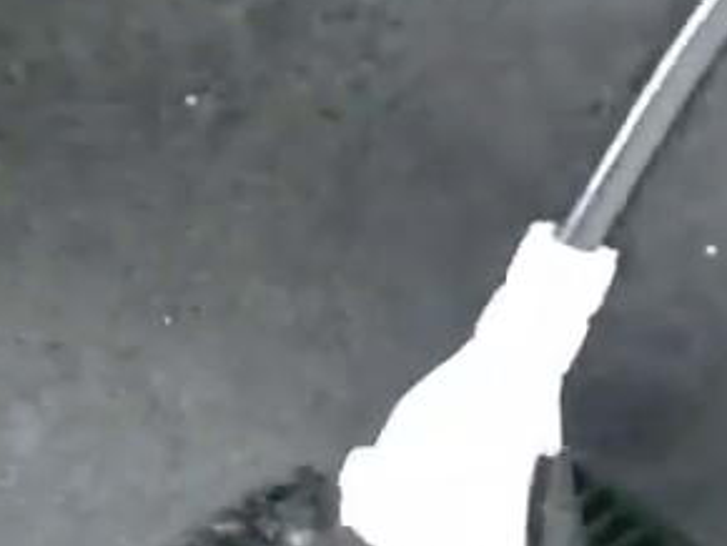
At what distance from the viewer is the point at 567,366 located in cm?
12.9

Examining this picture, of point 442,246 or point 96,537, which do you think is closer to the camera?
point 442,246

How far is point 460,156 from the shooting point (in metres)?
0.119

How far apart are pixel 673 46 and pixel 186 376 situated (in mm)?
69

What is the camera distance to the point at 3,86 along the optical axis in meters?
0.124

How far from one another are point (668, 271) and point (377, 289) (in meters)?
0.032

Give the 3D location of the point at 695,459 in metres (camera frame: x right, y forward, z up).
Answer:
(0.040, 0.133, -0.022)

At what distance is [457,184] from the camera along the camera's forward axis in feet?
0.396

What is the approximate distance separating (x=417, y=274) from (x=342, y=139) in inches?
0.70

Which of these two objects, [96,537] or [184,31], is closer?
[184,31]

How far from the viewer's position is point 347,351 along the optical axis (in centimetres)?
13.4

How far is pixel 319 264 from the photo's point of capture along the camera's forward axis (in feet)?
0.422

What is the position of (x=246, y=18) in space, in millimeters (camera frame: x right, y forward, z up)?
(-11, 115, 25)

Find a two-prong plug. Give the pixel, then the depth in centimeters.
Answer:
(462,437), 12.7 centimeters

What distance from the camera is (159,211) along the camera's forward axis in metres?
0.129

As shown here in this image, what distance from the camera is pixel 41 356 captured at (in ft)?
0.467

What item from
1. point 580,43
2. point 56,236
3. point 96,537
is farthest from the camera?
point 96,537
